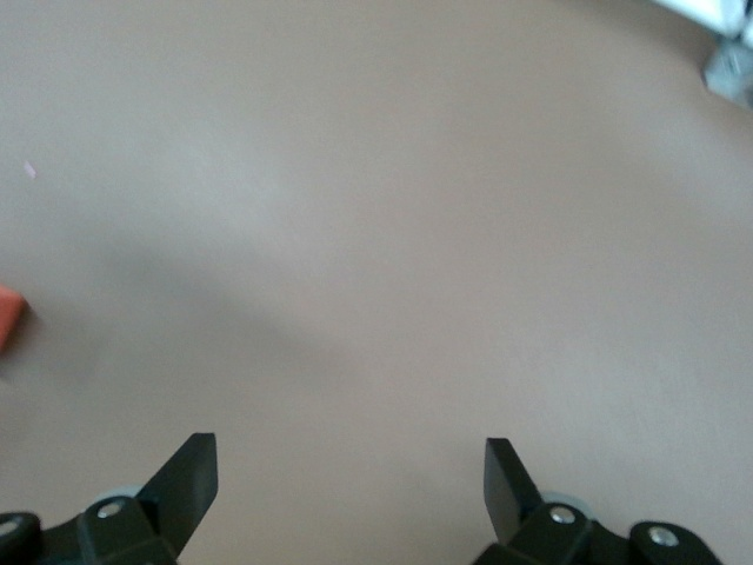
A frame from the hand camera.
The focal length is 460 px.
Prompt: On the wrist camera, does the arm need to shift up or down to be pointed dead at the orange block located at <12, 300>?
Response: Up.

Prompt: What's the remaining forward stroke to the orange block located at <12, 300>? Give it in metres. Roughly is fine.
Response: 0.23 meters.

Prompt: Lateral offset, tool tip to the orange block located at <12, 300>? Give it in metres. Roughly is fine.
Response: Left by 0.31 meters.

